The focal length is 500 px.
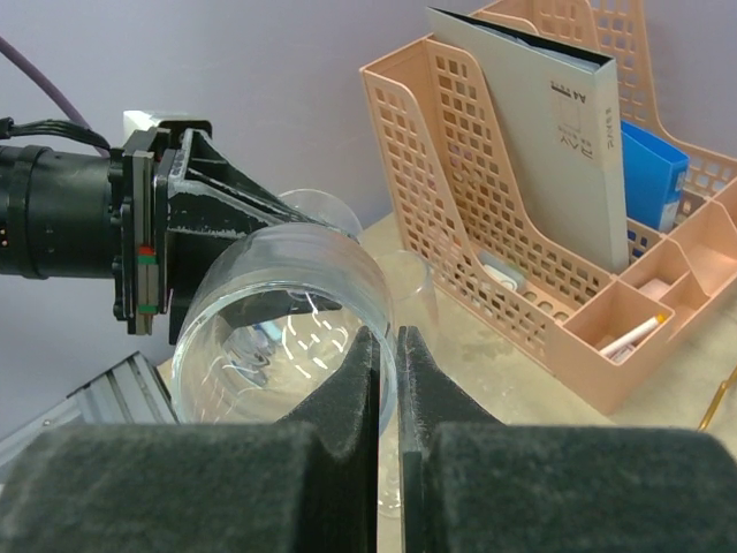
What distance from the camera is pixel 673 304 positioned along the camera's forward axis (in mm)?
490

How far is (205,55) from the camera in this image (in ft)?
1.813

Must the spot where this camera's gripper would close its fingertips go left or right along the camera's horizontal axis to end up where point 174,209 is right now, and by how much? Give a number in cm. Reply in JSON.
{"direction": "left", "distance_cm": 8.2}

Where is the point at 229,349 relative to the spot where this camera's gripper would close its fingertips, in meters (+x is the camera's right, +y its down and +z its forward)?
(-0.050, 0.005, 0.009)

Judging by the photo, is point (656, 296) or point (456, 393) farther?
point (656, 296)

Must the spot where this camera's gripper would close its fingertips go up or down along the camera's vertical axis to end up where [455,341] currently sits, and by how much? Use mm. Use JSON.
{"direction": "down", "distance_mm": 58}

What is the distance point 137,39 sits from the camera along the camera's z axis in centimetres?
51.1

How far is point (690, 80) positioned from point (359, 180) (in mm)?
452

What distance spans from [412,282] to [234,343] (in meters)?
0.228

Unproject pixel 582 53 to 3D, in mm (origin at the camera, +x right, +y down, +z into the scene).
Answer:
(158, -165, 362)

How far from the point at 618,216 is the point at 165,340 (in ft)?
1.904

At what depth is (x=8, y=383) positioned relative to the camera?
60.6 cm

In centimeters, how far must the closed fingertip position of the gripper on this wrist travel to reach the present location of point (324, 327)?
2.5

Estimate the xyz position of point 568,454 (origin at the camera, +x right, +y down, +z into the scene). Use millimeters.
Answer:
(13, 12, 33)

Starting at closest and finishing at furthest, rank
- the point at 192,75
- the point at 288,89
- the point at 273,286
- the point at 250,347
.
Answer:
the point at 273,286, the point at 250,347, the point at 192,75, the point at 288,89

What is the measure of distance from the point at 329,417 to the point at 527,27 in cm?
52.2

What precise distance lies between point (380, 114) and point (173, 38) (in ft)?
0.748

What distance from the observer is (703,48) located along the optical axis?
57.2cm

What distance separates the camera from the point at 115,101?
52.6cm

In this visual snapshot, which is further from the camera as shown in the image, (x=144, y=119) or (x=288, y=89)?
(x=288, y=89)

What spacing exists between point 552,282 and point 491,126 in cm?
19.4

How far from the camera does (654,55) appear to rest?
622 millimetres

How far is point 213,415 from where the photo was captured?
0.151 m

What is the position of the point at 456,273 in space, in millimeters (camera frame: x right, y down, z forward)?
(103, -3, 578)

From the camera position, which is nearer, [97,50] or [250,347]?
[250,347]

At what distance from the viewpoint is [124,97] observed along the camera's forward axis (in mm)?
529

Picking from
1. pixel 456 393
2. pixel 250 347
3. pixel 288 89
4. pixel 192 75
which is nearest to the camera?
pixel 456 393
